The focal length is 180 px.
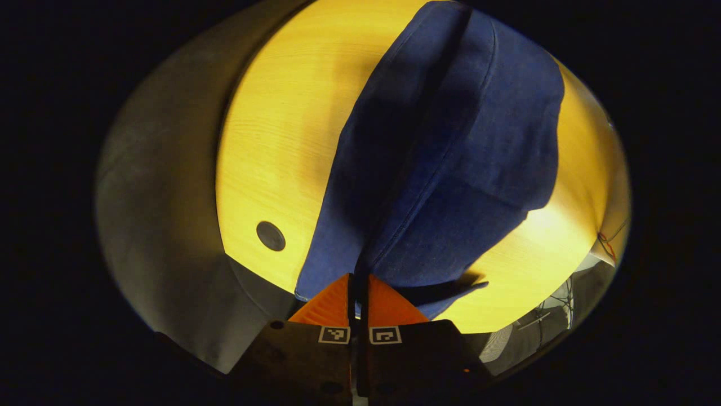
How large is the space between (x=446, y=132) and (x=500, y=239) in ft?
0.451

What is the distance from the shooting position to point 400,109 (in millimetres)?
119

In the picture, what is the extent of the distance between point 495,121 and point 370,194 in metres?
0.134

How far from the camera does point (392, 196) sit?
0.470ft

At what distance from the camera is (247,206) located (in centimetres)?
20.8

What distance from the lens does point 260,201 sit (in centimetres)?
19.9

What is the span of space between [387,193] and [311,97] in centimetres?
12.4

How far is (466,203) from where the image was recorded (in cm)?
13.7

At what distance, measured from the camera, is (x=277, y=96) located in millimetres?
137

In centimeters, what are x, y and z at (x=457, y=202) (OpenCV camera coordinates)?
(8.2, -0.4, 13.8)

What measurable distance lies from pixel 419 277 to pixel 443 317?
0.157 m

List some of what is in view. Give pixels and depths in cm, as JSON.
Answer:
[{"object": "jeans", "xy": [440, 152], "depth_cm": 12.1}]

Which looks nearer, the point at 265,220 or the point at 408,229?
the point at 408,229

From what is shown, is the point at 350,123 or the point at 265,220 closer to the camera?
the point at 350,123

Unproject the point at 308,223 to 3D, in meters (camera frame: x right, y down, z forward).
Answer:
(-0.059, 0.021, 0.198)

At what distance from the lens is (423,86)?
4.13 inches

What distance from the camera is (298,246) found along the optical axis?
217mm

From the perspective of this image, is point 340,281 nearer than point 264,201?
Yes
